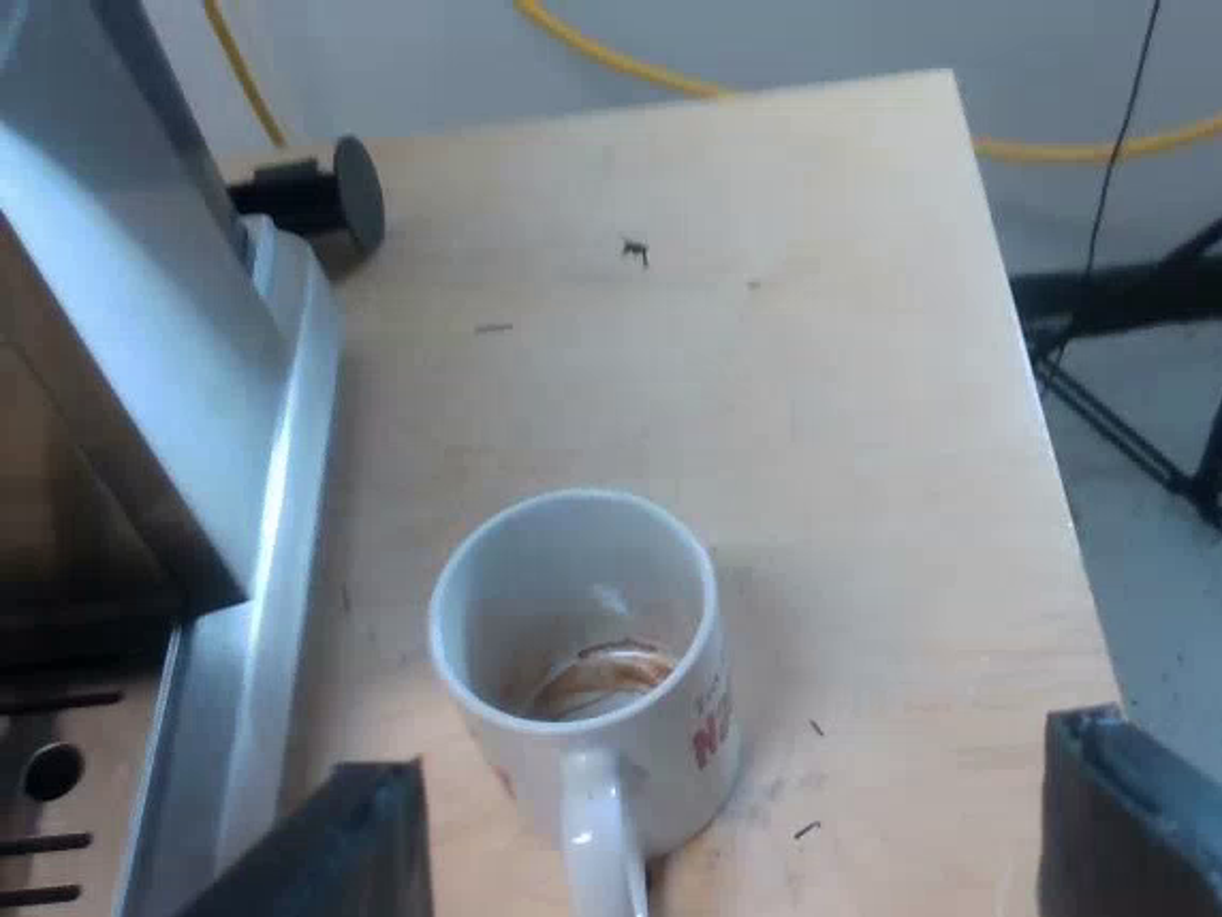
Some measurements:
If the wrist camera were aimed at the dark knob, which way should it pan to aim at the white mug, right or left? right
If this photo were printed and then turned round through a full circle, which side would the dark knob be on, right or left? left
